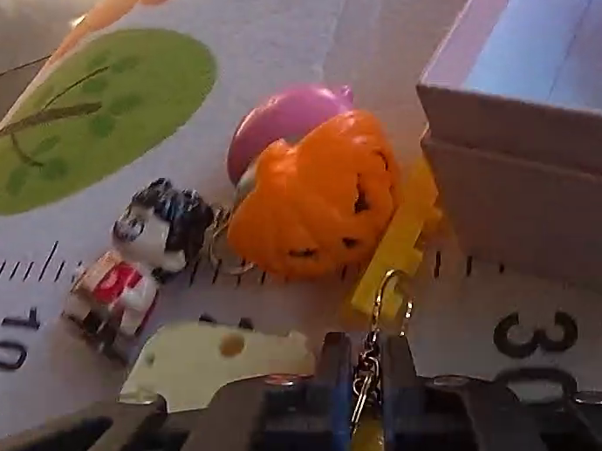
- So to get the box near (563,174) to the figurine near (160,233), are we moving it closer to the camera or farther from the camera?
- Farther.
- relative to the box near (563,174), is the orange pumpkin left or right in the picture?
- Left.
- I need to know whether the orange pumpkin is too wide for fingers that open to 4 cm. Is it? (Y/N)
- Y.
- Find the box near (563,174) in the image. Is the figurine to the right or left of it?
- Left.
